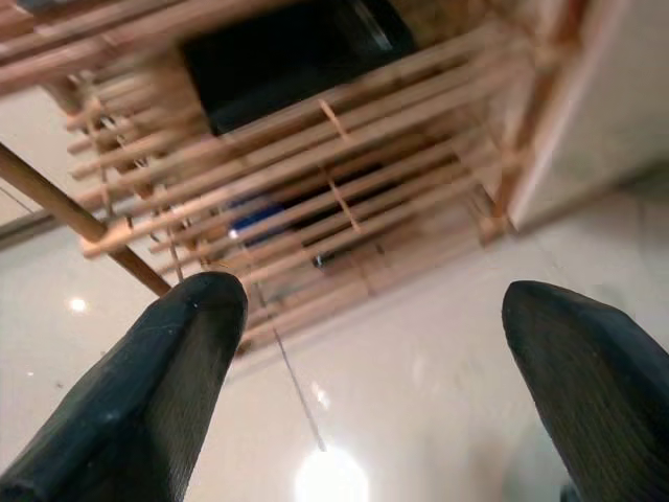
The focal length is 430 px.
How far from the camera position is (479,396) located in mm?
746

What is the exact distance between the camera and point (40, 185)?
1.208 ft

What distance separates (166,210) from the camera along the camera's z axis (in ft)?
1.53

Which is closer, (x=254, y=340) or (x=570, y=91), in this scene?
(x=570, y=91)

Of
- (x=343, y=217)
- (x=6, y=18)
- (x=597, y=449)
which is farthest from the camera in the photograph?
(x=343, y=217)

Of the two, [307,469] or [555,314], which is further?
[307,469]

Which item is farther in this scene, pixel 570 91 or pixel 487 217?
pixel 487 217

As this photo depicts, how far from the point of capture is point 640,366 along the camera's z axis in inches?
2.45

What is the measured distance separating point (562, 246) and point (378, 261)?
0.37 m

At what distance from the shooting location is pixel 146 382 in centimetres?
6.0

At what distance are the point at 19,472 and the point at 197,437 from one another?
0.03m

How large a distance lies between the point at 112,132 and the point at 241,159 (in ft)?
0.66

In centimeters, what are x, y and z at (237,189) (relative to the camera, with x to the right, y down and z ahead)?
(-11.0, -6.6, 46.1)

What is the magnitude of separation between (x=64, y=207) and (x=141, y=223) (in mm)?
79

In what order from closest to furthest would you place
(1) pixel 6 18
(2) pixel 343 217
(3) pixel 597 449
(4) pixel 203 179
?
1. (3) pixel 597 449
2. (1) pixel 6 18
3. (4) pixel 203 179
4. (2) pixel 343 217

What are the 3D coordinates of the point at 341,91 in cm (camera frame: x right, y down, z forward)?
(0.2, -17.9, 47.6)

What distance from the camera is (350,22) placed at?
48.1 centimetres

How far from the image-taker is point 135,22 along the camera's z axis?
0.976 feet

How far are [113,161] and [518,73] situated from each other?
1.636 feet

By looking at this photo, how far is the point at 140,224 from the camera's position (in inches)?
18.08

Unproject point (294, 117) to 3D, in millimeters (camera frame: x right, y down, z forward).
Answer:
(-50, -149, 473)

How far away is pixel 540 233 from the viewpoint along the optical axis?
2.837 feet

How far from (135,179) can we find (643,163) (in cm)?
93.3
